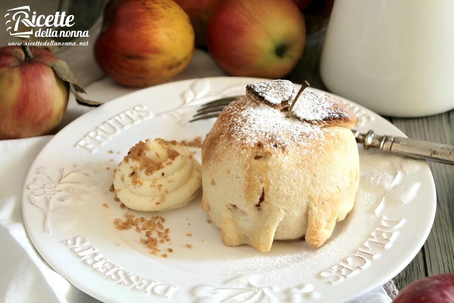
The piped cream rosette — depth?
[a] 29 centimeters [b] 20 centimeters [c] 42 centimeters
c
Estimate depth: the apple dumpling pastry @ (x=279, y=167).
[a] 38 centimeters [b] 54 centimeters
a
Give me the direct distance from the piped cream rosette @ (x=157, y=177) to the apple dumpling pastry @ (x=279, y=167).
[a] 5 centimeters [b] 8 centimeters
b
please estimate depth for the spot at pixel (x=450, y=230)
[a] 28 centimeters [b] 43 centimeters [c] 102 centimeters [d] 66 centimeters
b
